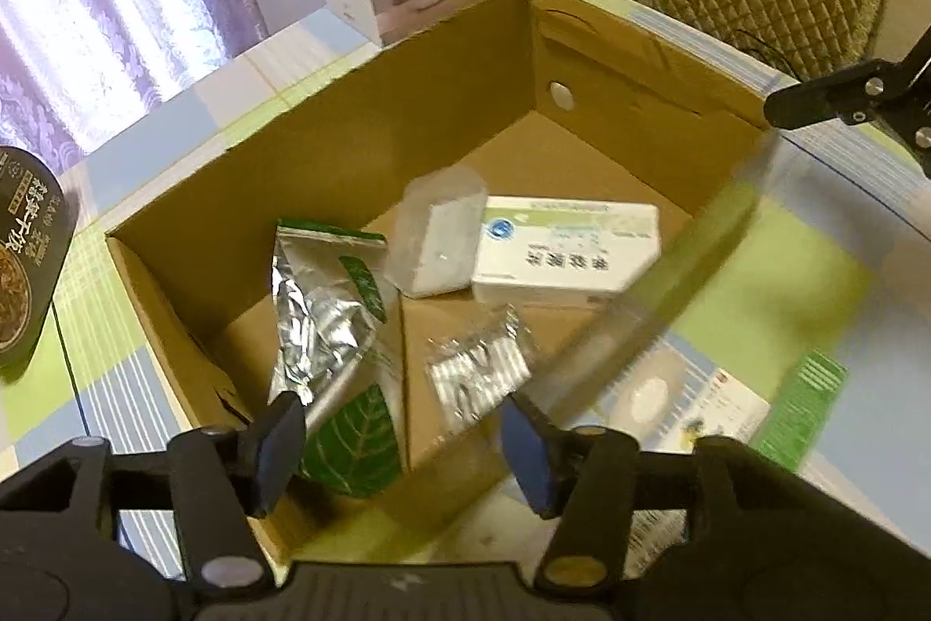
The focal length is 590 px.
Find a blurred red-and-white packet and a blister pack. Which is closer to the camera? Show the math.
Blurred red-and-white packet: at (715, 399), depth: about 28.6 cm
Blister pack: at (480, 367), depth: about 34.8 cm
Compare the depths: 28.6 < 34.8
Answer: blurred red-and-white packet
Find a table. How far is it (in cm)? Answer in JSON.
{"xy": [903, 328], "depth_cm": 29.7}
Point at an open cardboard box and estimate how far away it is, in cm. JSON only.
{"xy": [338, 140], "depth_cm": 36.8}
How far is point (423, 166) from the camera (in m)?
0.432
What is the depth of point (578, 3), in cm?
35.1
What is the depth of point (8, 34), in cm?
105.6
